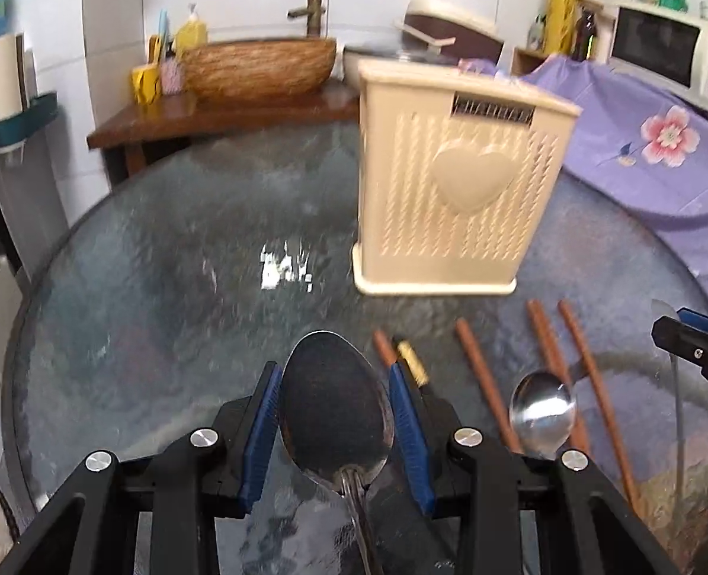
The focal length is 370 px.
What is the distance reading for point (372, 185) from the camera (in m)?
0.21

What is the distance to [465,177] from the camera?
209 mm

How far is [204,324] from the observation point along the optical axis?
0.24m

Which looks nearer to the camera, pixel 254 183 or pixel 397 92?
pixel 397 92

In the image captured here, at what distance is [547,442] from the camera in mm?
172

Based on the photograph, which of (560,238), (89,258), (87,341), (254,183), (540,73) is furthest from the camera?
(540,73)

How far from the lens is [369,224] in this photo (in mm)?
235

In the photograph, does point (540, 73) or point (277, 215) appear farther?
point (540, 73)

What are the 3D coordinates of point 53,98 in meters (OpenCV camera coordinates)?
(-0.655, -0.411, 0.505)

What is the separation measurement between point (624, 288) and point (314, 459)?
0.36m

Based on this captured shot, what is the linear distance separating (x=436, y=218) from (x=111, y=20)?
3.233 feet

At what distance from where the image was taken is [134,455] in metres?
0.16

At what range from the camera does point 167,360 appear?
0.694ft

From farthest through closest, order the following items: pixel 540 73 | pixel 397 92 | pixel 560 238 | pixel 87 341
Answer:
1. pixel 540 73
2. pixel 560 238
3. pixel 87 341
4. pixel 397 92

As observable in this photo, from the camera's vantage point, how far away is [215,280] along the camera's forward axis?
0.27m

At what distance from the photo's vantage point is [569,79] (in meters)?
0.81

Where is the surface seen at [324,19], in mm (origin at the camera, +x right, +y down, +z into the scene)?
(-84, -835, 910)

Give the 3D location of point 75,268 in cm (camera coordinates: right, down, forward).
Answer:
(-26.3, -1.6, 27.0)

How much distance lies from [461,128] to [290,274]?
169mm

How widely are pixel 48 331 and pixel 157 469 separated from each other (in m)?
0.25

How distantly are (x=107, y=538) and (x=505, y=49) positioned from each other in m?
1.49

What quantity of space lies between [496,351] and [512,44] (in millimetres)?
1324

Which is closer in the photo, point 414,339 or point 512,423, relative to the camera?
point 512,423
